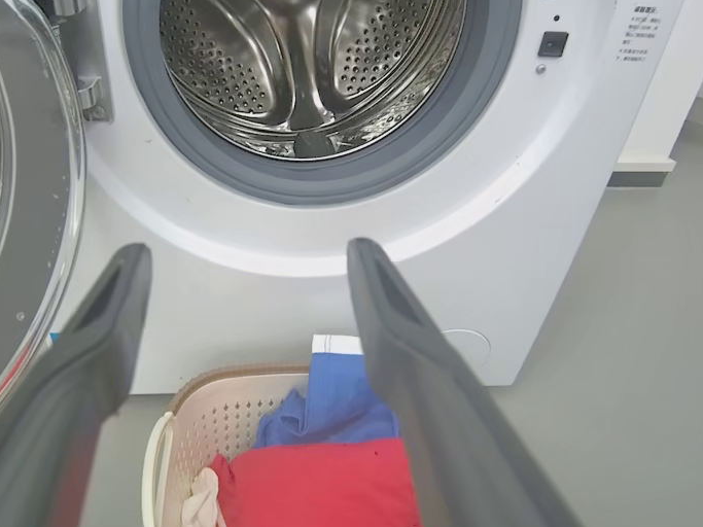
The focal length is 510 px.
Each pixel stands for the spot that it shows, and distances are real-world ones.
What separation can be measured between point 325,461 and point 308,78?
23.27 inches

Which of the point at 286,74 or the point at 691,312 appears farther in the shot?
the point at 691,312

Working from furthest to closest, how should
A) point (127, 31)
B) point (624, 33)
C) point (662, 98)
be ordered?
point (662, 98) → point (624, 33) → point (127, 31)

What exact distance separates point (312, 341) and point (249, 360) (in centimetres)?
9.9

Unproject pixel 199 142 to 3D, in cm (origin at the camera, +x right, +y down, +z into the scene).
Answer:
(-14.4, -11.4, 45.6)

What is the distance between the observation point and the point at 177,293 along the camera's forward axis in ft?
1.76

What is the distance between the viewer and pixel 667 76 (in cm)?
115.2

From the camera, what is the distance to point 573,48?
1.520 ft

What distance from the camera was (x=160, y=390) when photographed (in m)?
0.63

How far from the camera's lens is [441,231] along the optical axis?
553mm

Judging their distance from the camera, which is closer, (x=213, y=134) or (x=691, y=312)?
(x=213, y=134)

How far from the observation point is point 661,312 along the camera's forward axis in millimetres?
944

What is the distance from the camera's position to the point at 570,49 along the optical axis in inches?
18.27

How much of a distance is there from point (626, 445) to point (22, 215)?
753 millimetres

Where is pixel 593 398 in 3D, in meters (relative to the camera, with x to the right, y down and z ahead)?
(0.334, 0.188, 0.775)

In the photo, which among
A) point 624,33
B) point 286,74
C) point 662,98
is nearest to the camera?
point 624,33

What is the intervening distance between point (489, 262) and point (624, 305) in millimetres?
490

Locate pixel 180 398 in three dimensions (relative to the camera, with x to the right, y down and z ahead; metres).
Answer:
(-0.172, 0.137, 0.498)

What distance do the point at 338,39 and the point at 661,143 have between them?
0.88m

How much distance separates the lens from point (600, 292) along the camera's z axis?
0.97 metres

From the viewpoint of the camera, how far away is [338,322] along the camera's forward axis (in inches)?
23.66

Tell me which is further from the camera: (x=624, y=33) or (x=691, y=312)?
(x=691, y=312)

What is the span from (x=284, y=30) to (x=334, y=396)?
1.813 ft
